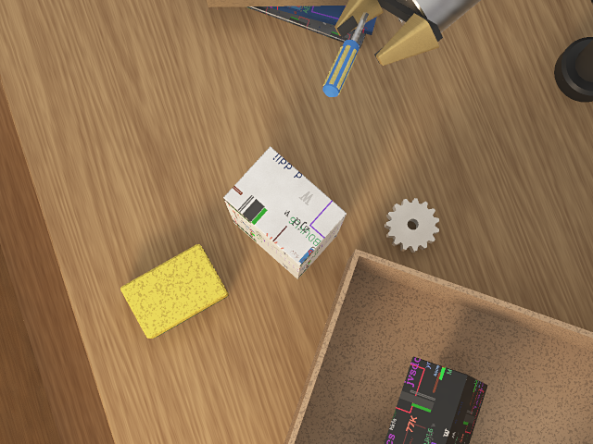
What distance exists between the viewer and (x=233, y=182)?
101.8cm

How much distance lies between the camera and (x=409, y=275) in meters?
0.899

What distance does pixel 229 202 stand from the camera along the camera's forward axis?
83.9cm

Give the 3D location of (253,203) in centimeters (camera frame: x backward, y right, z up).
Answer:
(-83.9, -4.0, 1.7)

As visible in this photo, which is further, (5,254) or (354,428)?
(5,254)

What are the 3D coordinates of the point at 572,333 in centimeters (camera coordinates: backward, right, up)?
(-90.0, 27.4, -11.1)

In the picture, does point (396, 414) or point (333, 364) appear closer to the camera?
point (396, 414)

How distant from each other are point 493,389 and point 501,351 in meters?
0.042

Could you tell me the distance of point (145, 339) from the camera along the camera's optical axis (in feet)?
3.260

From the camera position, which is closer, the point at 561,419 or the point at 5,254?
the point at 561,419

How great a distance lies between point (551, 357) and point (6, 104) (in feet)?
4.215

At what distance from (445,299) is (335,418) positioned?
17.7 cm

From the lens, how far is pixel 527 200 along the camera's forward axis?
1.019 metres

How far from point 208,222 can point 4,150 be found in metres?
0.975

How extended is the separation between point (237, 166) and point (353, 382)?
10.75 inches

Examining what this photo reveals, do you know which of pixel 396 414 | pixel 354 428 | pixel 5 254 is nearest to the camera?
pixel 396 414

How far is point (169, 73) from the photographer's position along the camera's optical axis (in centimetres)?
103.5

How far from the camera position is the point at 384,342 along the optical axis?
39.08 inches

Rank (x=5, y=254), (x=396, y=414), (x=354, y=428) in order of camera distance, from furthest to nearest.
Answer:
(x=5, y=254) → (x=354, y=428) → (x=396, y=414)

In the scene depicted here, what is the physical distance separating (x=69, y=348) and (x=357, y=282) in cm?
95.5

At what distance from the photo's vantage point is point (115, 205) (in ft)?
3.325

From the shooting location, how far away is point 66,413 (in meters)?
1.768

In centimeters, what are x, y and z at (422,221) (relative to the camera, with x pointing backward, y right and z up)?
(-99.5, 13.8, 0.1)
